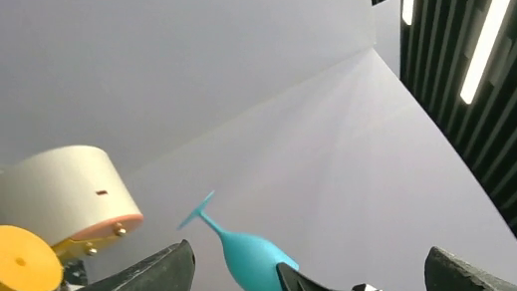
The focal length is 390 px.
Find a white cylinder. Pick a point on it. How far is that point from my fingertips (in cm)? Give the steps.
Where the fingertips would meet: at (306, 253), depth ≈ 14.9 cm
White cylinder: at (67, 192), depth ≈ 70.3 cm
Ahead = object depth - fingertip depth = 70.3 - 14.9 = 55.4 cm
Right of the fingertips ≈ -44.2 cm
Down from the fingertips ≈ -3.8 cm
Distance = √(ahead² + right² + down²) = √(55.4² + (-44.2)² + (-3.8)²) = 71.0 cm
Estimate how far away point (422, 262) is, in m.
0.871
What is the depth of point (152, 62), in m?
0.857
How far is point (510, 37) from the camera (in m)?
2.434
